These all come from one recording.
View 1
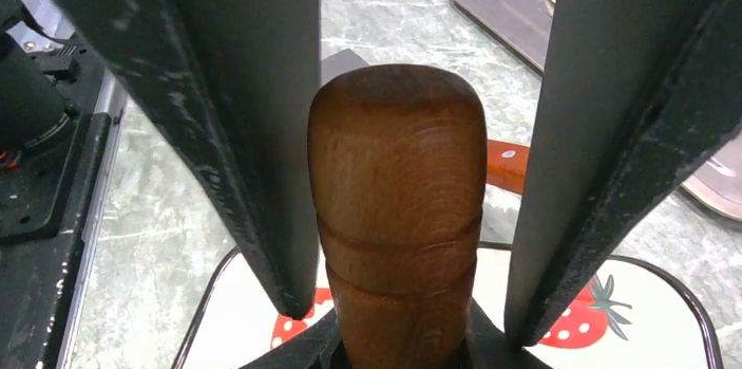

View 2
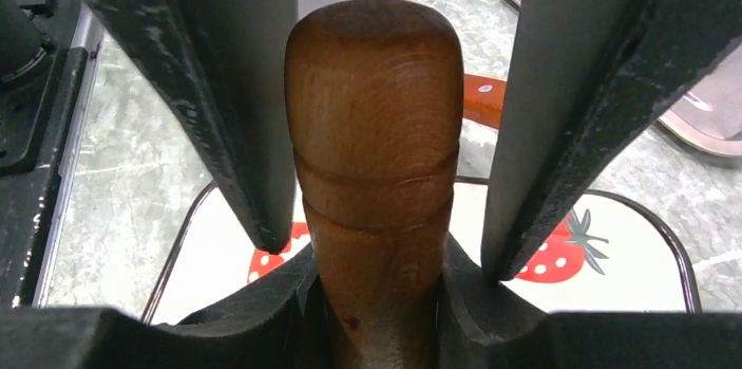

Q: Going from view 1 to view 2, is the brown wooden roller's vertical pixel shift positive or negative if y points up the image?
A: Positive.
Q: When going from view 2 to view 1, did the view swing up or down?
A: Up.
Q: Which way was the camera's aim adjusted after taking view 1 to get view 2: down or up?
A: Down.
